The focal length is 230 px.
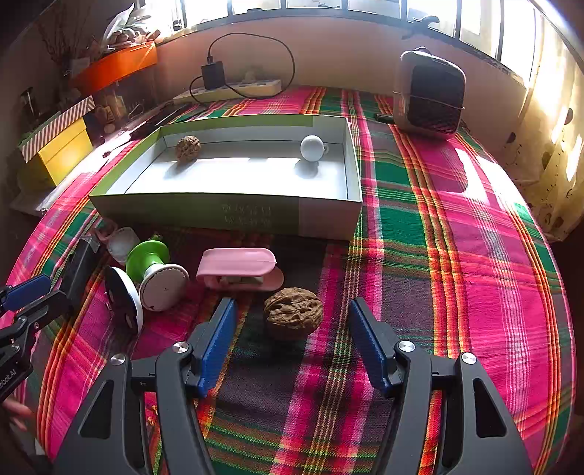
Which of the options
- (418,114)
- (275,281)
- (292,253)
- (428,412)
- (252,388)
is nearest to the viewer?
(428,412)

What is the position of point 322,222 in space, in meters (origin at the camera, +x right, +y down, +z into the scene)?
(0.019, -0.010, 0.146)

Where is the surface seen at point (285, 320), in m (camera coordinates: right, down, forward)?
(-0.003, 0.037, 0.098)

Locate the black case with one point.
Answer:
(80, 269)

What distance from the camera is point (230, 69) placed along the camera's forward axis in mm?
460

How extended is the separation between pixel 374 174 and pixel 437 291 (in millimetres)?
129

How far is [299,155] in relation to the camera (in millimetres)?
225

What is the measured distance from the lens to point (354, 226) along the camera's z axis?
0.474ft

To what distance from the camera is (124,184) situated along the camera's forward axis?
0.200 metres

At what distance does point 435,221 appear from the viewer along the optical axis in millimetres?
165

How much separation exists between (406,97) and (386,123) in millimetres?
69

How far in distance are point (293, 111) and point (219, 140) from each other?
14.6cm

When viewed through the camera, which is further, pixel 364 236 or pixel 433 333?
pixel 364 236

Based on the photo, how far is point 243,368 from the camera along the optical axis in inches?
4.01

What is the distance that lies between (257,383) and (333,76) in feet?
1.938

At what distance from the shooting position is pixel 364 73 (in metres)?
0.417

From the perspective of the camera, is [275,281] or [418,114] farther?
[418,114]

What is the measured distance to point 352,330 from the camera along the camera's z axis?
0.108m
